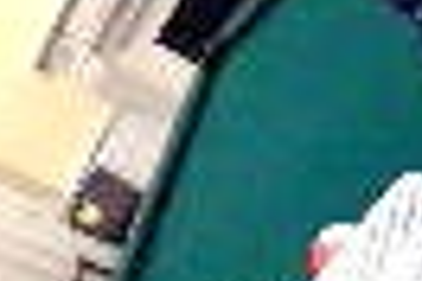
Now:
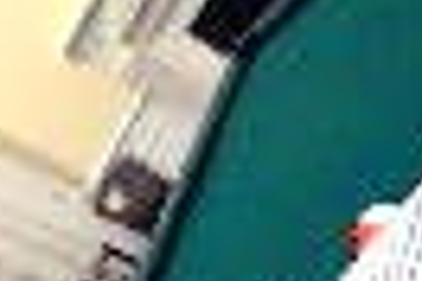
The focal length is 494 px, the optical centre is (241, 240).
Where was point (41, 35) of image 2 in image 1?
[9, 48]
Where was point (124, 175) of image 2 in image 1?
[97, 188]
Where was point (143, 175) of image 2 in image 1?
[116, 188]
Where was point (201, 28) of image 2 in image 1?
[168, 39]
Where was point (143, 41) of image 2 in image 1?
[111, 53]
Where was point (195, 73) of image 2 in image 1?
[163, 84]
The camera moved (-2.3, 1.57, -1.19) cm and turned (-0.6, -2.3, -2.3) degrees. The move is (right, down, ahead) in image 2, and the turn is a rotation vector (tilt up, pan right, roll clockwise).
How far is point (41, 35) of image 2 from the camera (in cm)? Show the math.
In image 1: (9, 48)
Lens distortion: too large to triangulate
Depth by eye ≈ 279.0 cm
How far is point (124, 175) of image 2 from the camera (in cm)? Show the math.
In image 1: (97, 188)
Lens distortion: small
Corrected for the turn = (97, 188) rotated by (0.6, 2.3, 2.3) degrees = (120, 178)
Parallax in x = 120 − 124 = -4 px, too small to triangulate
Depth by eye ≈ 292.2 cm
